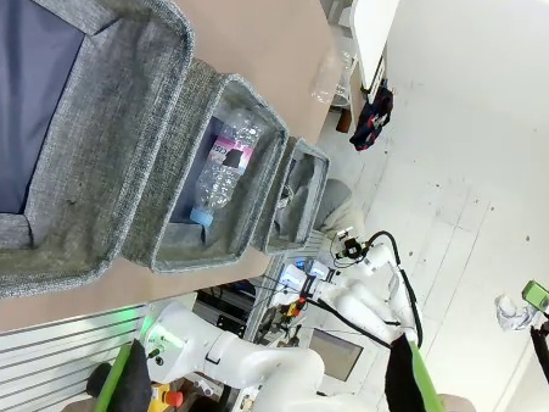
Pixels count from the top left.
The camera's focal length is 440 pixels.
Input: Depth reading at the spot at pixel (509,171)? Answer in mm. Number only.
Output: 3388
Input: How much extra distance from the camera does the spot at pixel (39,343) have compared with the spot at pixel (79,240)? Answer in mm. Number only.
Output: 262
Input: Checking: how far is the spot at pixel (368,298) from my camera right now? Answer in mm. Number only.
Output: 2055
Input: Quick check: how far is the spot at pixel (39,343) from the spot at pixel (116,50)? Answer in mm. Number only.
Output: 501
